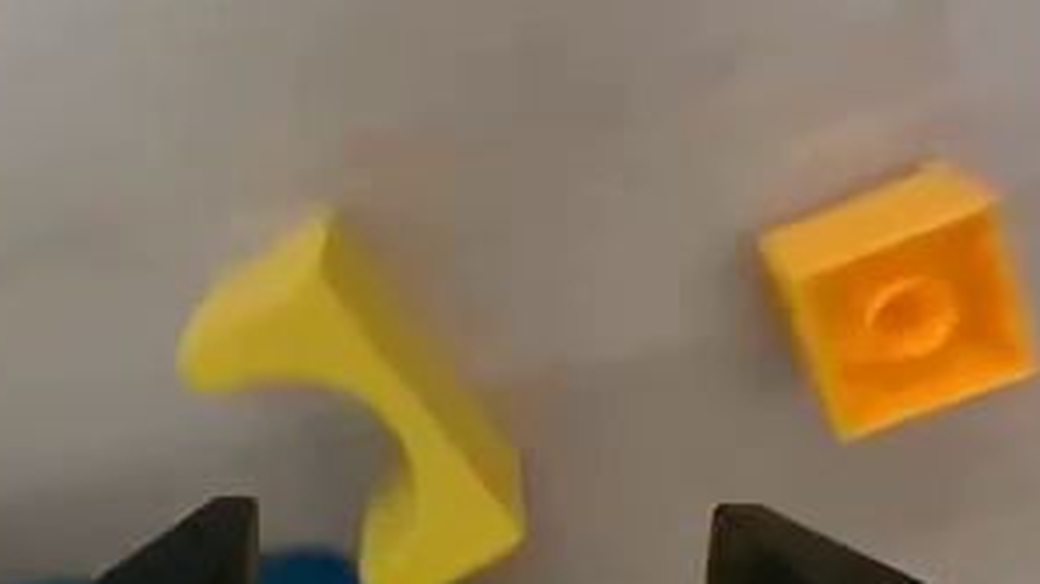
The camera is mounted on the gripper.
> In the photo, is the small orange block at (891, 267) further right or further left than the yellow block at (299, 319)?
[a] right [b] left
a
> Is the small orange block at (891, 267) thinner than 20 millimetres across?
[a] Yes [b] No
b
